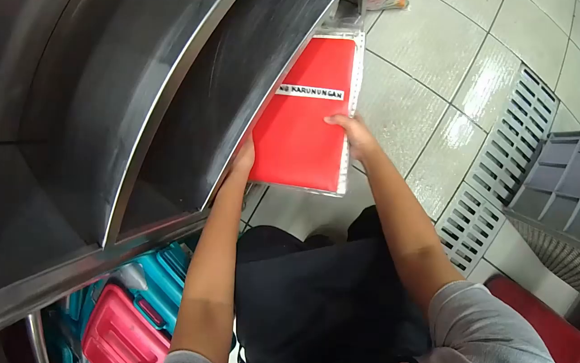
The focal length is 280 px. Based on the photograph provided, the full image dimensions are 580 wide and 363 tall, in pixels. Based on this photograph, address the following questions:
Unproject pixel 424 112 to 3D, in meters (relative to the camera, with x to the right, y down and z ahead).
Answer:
(0.360, -0.193, 0.672)

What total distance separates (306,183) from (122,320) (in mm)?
423

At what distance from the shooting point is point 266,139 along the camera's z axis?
54.6cm

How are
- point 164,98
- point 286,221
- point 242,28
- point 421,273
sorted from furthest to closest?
point 286,221 → point 242,28 → point 421,273 → point 164,98

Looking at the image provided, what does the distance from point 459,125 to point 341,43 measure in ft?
1.340

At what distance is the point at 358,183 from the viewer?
0.716 meters

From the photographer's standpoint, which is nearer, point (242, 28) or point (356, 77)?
point (242, 28)

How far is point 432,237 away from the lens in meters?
0.367

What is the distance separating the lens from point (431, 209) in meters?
0.693

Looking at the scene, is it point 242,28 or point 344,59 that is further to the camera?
point 344,59

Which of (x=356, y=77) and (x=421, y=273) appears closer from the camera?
(x=421, y=273)

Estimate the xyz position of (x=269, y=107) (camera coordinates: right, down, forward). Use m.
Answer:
(-0.043, -0.148, 0.543)

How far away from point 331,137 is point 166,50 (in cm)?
36.9

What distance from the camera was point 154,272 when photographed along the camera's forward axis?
392 millimetres

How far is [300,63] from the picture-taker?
52.9 centimetres

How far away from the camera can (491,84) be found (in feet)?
2.028

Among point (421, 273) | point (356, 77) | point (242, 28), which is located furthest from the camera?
point (356, 77)

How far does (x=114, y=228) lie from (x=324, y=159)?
385mm

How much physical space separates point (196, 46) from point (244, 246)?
291 mm

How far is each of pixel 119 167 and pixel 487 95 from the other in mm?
861

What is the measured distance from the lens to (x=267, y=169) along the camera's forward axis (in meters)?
0.550

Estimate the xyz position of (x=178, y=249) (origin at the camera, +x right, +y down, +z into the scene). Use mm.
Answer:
(-189, 111, 428)

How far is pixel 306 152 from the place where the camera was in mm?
530
